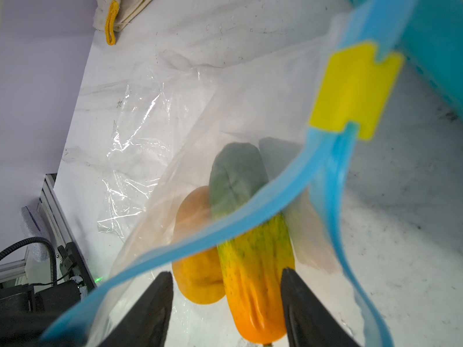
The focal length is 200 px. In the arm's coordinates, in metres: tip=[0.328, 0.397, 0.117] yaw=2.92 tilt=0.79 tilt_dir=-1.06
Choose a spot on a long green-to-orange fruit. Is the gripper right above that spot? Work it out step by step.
Long green-to-orange fruit: pixel (255, 256)
Where the gripper would land: (246, 263)
Error right in the image ~ 0.004 m
Error up in the image ~ 0.003 m
Image right, in the arm's axes = (cos(yaw), sin(yaw)) = (cos(2.92), sin(2.92)) = (-0.976, 0.220)
Image up, in the arm's axes = (-sin(yaw), cos(yaw)) = (-0.220, -0.976)
Move = error right * image right + error up * image up = 0.004 * (-0.976, 0.220) + 0.003 * (-0.220, -0.976) = (-0.005, -0.002) m
New position = tip + move = (0.328, 0.397) + (-0.005, -0.002) = (0.323, 0.395) m
Distance to move = sqrt((-0.005)**2 + (-0.002)**2) = 0.005 m
Lined up (within 0.02 m)? 0.005 < 0.02, so yes
